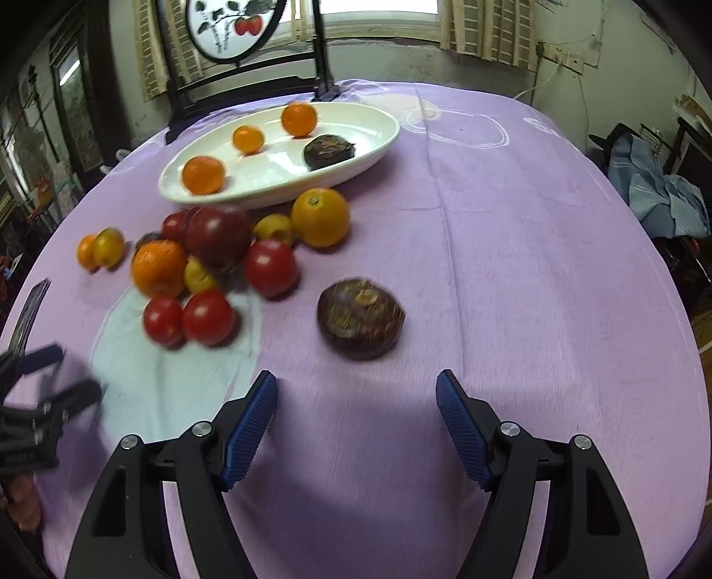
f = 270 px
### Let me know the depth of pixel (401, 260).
16.7 centimeters

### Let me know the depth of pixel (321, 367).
12.9 centimeters

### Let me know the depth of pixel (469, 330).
13.5 centimeters

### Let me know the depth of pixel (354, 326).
12.0 centimeters

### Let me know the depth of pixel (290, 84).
38.0 centimeters

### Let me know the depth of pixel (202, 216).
12.8 centimeters

